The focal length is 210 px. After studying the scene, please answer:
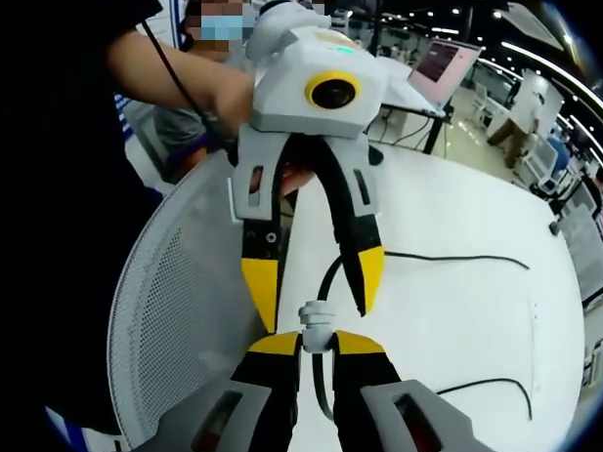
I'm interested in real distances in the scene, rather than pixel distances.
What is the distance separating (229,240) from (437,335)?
14.06 inches

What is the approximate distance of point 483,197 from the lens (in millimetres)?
430

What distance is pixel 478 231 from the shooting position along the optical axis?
1.179ft

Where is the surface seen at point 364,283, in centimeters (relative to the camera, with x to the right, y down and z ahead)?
(4.3, 4.0, 13.4)

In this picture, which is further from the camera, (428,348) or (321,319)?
(428,348)

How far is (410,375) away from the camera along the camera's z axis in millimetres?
213

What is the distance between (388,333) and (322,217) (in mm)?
233

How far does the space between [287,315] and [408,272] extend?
210 millimetres

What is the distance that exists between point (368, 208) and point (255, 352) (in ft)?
0.38

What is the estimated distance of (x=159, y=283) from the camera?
189 mm

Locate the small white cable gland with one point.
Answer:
(318, 320)

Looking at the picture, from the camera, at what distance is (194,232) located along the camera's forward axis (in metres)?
0.24

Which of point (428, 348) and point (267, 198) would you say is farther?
point (428, 348)

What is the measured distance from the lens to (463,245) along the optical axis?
0.34m

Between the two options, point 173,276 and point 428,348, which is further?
point 428,348

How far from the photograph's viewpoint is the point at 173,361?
165 millimetres

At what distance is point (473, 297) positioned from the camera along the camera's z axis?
273 mm

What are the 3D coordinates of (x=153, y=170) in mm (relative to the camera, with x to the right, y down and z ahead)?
(-541, -207, 596)
